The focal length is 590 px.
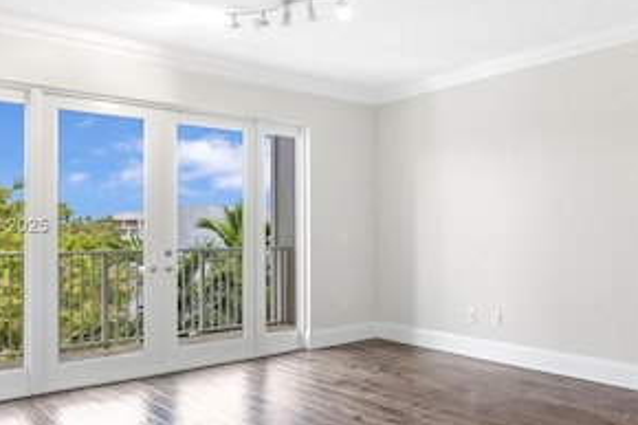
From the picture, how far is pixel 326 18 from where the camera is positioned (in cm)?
456

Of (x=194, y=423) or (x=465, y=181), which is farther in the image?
(x=465, y=181)

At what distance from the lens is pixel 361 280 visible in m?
6.75

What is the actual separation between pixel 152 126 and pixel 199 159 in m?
0.49

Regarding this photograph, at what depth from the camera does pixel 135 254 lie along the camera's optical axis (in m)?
5.66

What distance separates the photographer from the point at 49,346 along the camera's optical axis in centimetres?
521

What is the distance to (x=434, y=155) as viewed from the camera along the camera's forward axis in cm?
609

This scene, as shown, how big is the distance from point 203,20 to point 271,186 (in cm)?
253

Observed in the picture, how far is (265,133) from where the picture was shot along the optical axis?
6307 millimetres

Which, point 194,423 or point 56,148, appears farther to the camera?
point 56,148

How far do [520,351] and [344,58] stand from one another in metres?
3.10

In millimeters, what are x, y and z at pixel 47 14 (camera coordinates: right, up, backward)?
(-1832, 1406, -4924)

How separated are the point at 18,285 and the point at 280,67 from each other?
280 centimetres

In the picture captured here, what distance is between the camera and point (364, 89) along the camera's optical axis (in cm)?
669

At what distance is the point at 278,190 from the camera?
7.05m

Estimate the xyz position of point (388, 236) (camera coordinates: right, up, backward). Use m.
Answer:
(0.82, -0.28, -6.70)

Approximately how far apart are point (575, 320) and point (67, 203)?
4.21 m

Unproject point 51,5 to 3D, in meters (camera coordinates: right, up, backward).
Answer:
(-1.73, 1.41, -4.73)

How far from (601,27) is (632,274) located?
196cm

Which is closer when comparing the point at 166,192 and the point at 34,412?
the point at 34,412

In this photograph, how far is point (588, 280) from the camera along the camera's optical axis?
4.50 meters
